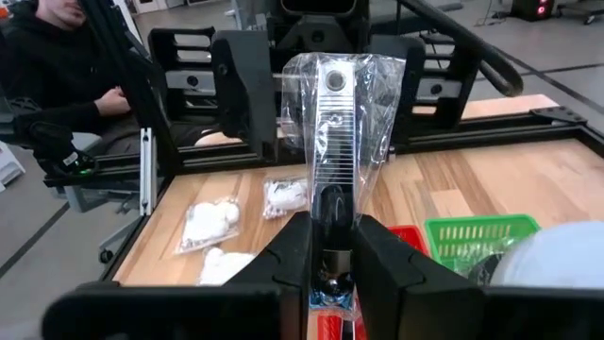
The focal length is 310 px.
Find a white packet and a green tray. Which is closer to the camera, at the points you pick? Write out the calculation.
White packet: pixel (212, 217), depth ≈ 45.6 cm
Green tray: pixel (460, 235), depth ≈ 34.6 cm
Compare the depths: 34.6 < 45.6
Closer: green tray
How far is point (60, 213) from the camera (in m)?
1.94
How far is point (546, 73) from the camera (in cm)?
277.0
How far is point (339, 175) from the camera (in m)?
0.09
